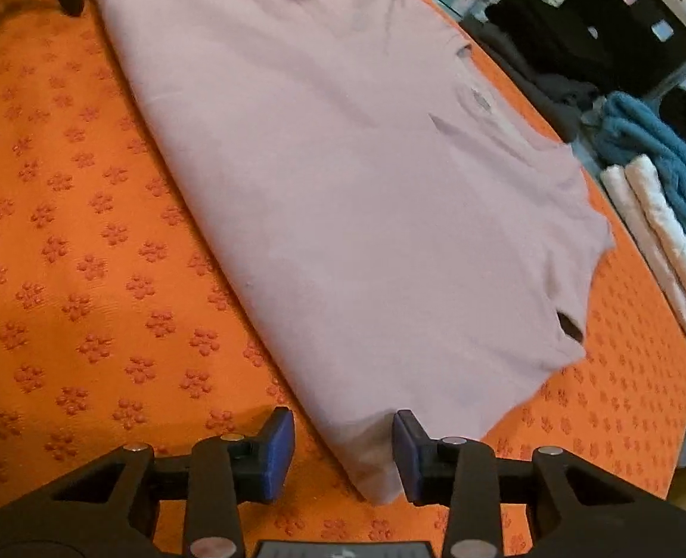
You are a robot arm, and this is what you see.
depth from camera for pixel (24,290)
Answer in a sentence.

Relative to the camera, pixel (24,290) sits at a depth of 144 millimetres.

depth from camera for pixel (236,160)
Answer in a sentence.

Relative to the camera, pixel (236,160) sits at a depth of 204 millimetres.

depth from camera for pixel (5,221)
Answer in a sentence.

Relative to the camera, pixel (5,221) sits at a depth of 150 millimetres.

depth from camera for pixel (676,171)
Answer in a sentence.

Relative to the camera, pixel (676,171) sits at a depth of 396 millimetres.

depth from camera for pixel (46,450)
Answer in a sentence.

Relative to the camera, pixel (46,450) sits at a depth of 123 millimetres.

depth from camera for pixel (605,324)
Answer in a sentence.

Relative to the camera, pixel (605,324) sits at a depth of 329 millimetres.

